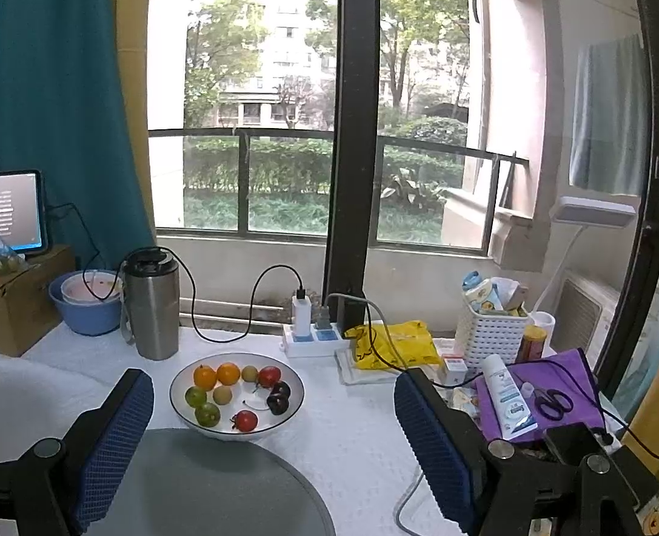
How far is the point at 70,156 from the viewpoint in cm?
57.2

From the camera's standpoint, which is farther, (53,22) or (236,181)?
(236,181)

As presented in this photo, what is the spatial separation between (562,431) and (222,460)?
0.418m

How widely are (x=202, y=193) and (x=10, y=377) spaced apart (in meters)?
1.763

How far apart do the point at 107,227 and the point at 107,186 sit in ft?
0.368

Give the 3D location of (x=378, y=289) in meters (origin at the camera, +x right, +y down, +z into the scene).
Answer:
(0.272, 0.115, 2.047)

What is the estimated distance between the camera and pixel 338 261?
687 millimetres

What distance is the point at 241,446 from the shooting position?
397 mm

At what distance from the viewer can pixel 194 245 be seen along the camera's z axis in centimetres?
206.6

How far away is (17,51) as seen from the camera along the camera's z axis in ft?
1.425

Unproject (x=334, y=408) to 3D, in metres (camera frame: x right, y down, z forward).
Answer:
(0.011, 0.191, 0.488)

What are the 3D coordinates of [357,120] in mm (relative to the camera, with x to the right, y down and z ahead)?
(53, -250, 604)

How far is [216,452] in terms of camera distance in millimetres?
382

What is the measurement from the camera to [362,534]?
296mm

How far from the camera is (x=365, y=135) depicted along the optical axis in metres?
0.613

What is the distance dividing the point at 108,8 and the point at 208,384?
577mm

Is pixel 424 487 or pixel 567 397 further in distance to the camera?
pixel 567 397

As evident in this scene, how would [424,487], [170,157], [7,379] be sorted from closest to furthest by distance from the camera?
1. [424,487]
2. [7,379]
3. [170,157]

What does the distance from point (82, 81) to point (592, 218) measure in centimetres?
84.0

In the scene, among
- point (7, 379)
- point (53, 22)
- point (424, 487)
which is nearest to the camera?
point (424, 487)

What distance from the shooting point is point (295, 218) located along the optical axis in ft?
7.050

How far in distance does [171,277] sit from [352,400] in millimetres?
319
